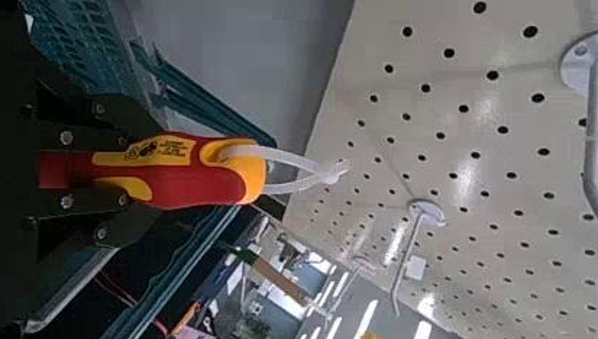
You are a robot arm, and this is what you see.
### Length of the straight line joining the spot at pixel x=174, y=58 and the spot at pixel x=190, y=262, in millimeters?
299 mm

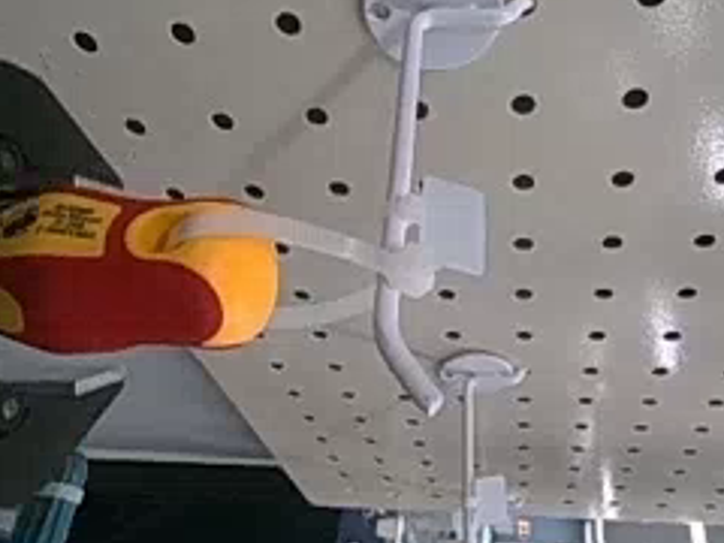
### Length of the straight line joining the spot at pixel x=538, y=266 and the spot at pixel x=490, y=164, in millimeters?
52 mm

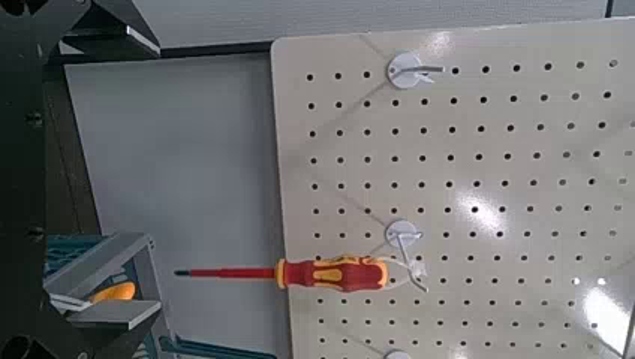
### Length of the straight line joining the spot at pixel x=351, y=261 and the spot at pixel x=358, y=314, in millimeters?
141 mm

